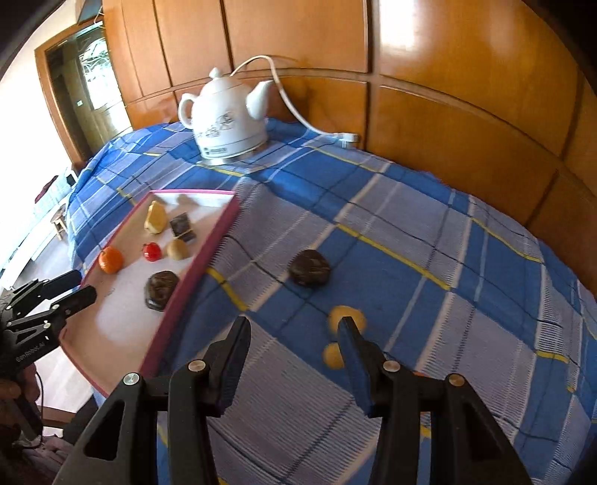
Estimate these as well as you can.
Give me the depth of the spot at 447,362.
About 176 mm.
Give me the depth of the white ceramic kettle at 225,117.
About 341 mm.
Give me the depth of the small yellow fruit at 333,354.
About 182 mm.
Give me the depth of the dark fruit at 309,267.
About 230 mm.
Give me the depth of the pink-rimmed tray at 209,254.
About 252 mm.
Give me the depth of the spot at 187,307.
About 213 mm.
